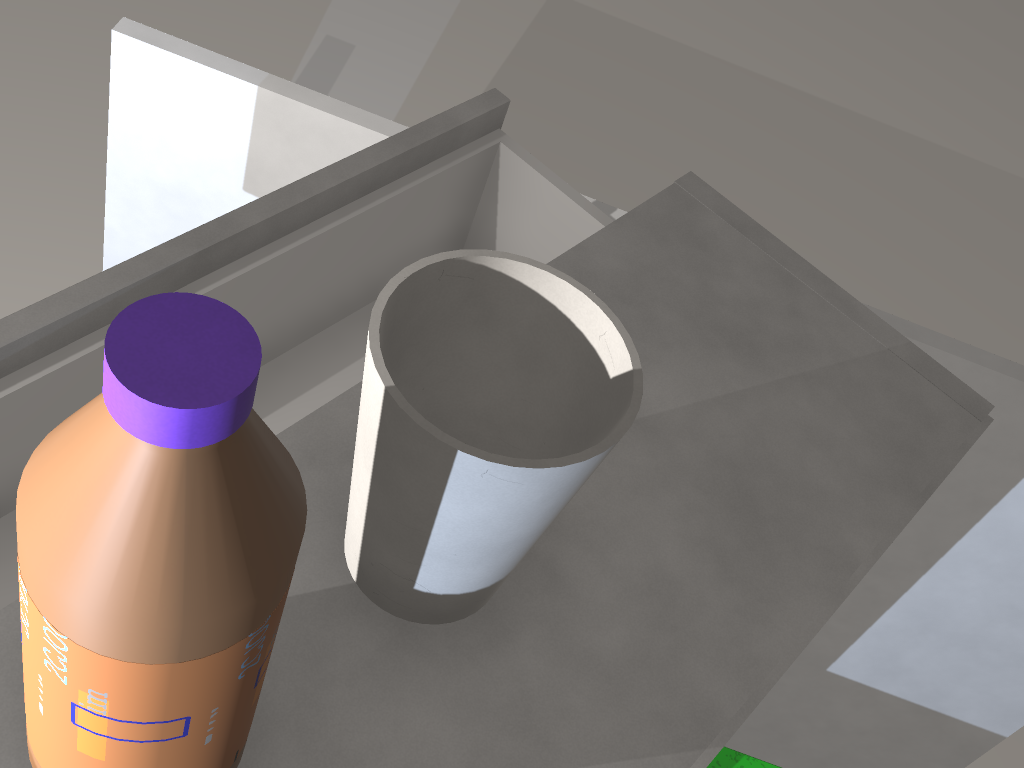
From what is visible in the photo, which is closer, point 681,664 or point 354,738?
point 354,738

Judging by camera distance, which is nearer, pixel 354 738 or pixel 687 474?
pixel 354 738

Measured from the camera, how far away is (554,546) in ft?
1.490

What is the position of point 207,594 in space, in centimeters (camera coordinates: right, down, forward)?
(-6.5, 4.5, 26.0)

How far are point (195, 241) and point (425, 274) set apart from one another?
7.55 inches

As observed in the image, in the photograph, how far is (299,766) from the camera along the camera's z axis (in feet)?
1.231

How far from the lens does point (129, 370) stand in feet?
0.761

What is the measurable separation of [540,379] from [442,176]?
0.843ft

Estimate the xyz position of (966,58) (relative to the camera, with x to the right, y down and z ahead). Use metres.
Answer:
(1.367, -0.979, 3.655)

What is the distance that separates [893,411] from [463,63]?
2.517 meters

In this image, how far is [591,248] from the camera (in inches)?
22.32

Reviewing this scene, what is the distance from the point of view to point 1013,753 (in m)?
2.097

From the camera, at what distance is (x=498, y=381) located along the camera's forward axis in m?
0.413

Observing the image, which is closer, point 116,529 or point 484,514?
point 116,529

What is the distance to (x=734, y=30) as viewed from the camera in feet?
11.090

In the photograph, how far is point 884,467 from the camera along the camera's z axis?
52.9 cm

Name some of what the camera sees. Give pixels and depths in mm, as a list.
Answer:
- bottle (156, 549): 252 mm

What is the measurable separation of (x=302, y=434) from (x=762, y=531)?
0.186 m
